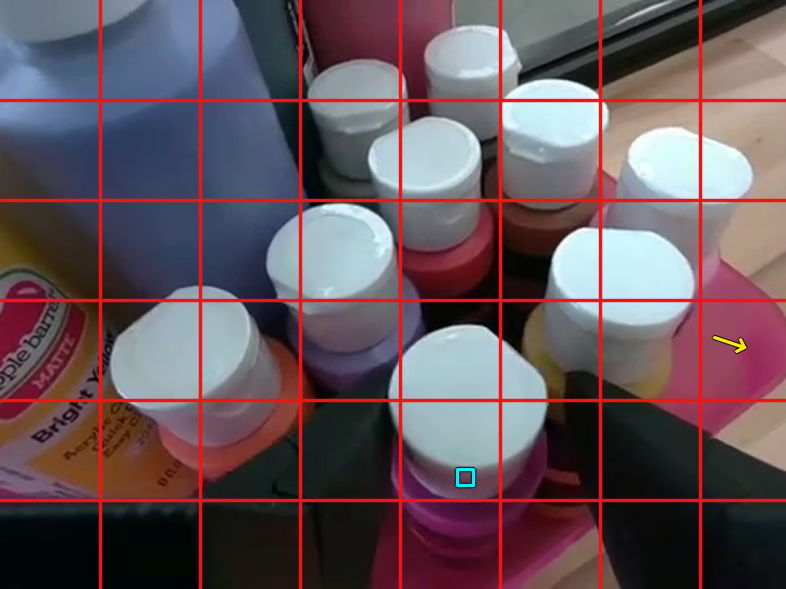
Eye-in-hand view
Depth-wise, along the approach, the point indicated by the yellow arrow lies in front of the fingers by three centimetres.
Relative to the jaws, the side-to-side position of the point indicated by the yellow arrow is seven centimetres right.
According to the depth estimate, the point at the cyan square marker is nine centimetres from the camera.
